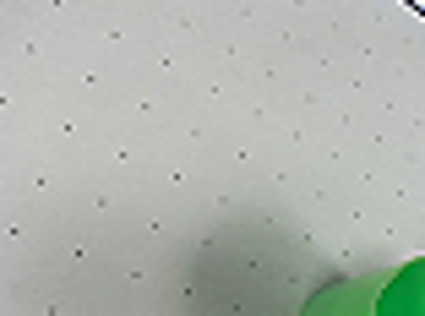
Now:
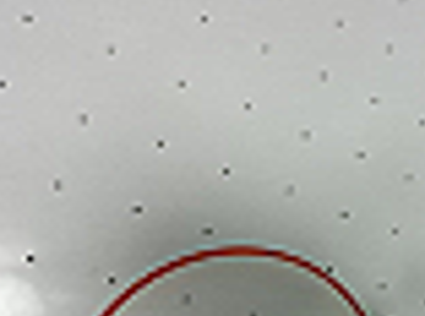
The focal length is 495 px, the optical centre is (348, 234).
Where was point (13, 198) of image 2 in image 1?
[118, 279]
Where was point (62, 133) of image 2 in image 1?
[155, 232]
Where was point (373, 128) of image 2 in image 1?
[368, 231]
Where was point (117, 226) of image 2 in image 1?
[186, 301]
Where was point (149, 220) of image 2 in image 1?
[209, 297]
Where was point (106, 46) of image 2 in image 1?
[189, 169]
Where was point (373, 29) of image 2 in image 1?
[372, 159]
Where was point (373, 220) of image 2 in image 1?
hidden
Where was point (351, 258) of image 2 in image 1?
out of view
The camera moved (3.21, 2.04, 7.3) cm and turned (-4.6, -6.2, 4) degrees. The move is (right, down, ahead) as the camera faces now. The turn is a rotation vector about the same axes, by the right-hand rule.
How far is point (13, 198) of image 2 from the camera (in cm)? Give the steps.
Same point in image 1: (118, 279)
Lens distortion: small
Without the rotation = (118, 279) rotated by (4.6, 6.2, -4) degrees = (183, 251)
Disparity in x = 183 - 13 = 170 px
Pixels from centre = 183 - 348 = -165 px
Depth = (focal length * move right - pixels from centre * move ahead) / disparity = (495 * 3.21 - (-165) * 7.3) / 170 = (1588.95 - (-1204.5)) / 170 = 2793.45 / 170 = 16.4 cm
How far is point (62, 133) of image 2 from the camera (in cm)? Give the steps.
Same point in image 1: (155, 232)
Lens distortion: small
Without the rotation = (155, 232) rotated by (4.6, 6.2, -4) degrees = (213, 204)
Disparity in x = 213 - 62 = 151 px
Pixels from centre = 213 - 348 = -135 px
Depth = (focal length * move right - pixels from centre * move ahead) / disparity = (495 * 3.21 - (-135) * 7.3) / 151 = (1588.95 - (-985.5)) / 151 = 2574.45 / 151 = 17.0 cm
